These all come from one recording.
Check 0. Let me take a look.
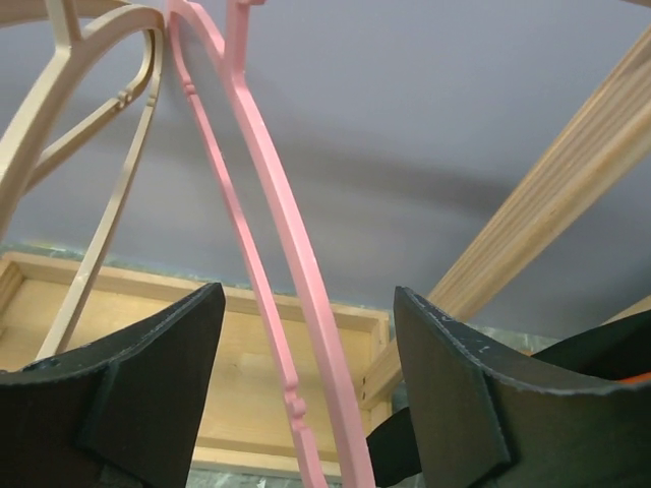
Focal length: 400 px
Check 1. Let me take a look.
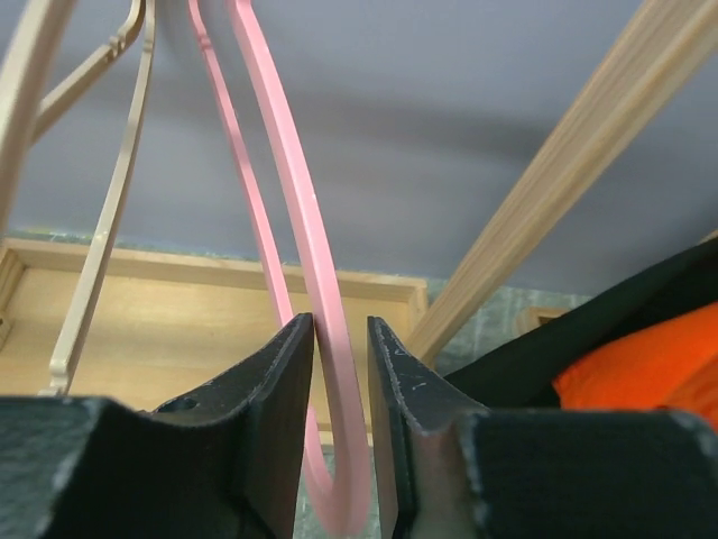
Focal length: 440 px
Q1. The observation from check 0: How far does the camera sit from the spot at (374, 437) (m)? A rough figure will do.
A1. 0.47 m

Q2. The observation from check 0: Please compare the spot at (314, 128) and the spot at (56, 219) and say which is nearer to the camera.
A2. the spot at (314, 128)

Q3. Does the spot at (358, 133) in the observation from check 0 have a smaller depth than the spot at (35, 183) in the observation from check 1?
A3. yes

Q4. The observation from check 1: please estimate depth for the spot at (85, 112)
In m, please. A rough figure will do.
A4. 0.48 m

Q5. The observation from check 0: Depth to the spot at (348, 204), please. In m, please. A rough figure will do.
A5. 0.53 m

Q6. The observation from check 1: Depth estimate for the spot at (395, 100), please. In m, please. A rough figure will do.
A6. 0.46 m

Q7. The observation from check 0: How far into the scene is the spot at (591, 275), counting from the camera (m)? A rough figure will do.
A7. 0.59 m

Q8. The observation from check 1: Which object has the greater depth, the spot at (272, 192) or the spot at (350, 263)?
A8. the spot at (350, 263)

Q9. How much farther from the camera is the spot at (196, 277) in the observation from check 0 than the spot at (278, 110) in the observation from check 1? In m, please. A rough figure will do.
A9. 0.51 m

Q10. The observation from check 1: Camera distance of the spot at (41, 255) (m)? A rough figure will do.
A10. 0.57 m

